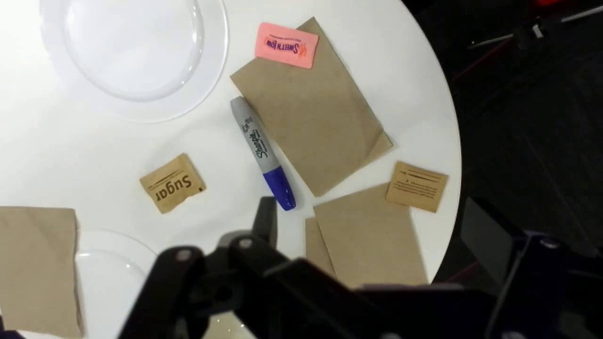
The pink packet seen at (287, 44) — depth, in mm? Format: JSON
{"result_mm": 361}
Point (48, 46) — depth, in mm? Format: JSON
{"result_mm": 361}
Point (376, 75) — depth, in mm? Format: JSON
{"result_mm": 373}
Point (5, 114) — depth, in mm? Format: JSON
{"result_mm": 378}
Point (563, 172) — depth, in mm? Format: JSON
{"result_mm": 1196}
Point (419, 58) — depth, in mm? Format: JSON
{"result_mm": 369}
